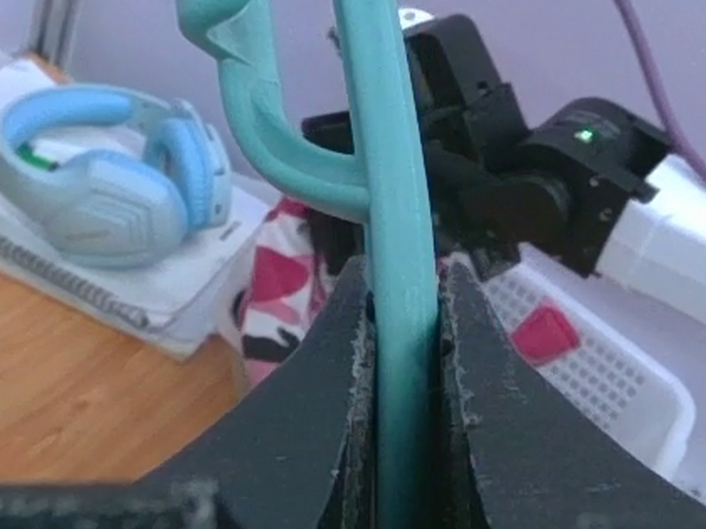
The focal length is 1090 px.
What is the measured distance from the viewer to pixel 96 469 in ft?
2.70

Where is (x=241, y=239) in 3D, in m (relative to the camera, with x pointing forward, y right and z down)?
(1.014, -0.101, -0.026)

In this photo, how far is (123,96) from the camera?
40.27 inches

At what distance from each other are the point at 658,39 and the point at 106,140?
0.51 meters

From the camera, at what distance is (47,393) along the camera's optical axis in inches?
33.55

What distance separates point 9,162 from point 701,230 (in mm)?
595

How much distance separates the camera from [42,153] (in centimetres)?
97.4

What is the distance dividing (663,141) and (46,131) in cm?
62.6

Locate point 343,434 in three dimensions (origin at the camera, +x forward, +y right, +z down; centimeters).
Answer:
(9.0, -0.1, 1.3)

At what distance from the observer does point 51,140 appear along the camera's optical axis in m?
0.99

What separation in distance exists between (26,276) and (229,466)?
87.1 cm

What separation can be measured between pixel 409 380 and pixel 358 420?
0.036ft

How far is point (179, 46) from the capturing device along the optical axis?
1.06 metres

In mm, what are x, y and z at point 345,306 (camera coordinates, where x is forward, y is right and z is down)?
(124, -1, 4)

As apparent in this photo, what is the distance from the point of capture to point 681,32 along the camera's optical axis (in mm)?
784

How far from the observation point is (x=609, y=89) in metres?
0.84

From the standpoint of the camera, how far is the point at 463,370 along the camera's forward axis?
10.3 cm

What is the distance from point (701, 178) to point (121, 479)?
49.0 centimetres
